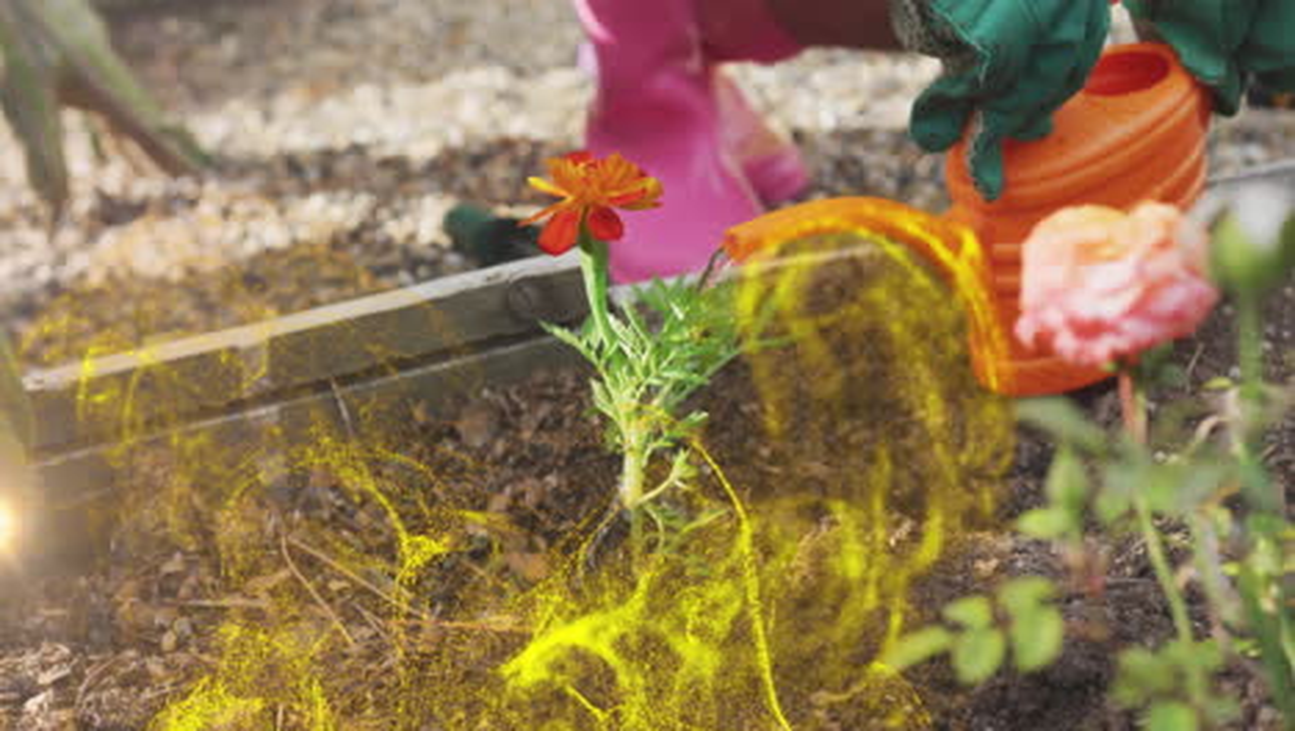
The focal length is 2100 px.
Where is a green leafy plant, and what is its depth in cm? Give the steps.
Position in the image: (637, 336)
Edge pixels: (588, 153), (684, 524)
Apparent span = √((684 - 588)² + (524 - 153)²) = 383 px
Physical span ≈ 15.8 cm
Depth = focal length × physical span / apparent span = 2100 × 15.8 / 383 = 86.6 cm
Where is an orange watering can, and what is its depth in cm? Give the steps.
Position in the image: (1041, 178)
Edge pixels: (731, 256), (1207, 101)
Apparent span = √((1207 - 731)² + (256 - 101)²) = 501 px
Physical span ≈ 22.8 cm
Depth = focal length × physical span / apparent span = 2100 × 22.8 / 501 = 95.6 cm
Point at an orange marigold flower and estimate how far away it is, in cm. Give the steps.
Position in the image: (590, 197)
Edge pixels: (521, 222), (654, 178)
Apparent span = √((654 - 521)² + (222 - 178)²) = 140 px
Physical span ≈ 5.5 cm
Depth = focal length × physical span / apparent span = 2100 × 5.5 / 140 = 82.5 cm
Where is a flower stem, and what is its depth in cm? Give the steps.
Position in the image: (596, 283)
Edge pixels: (582, 225), (604, 344)
Apparent span = √((604 - 582)² + (344 - 225)²) = 121 px
Physical span ≈ 4.9 cm
Depth = focal length × physical span / apparent span = 2100 × 4.9 / 121 = 85.0 cm
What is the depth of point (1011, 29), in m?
0.886
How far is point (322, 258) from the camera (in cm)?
119.1
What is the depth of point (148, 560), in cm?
95.7
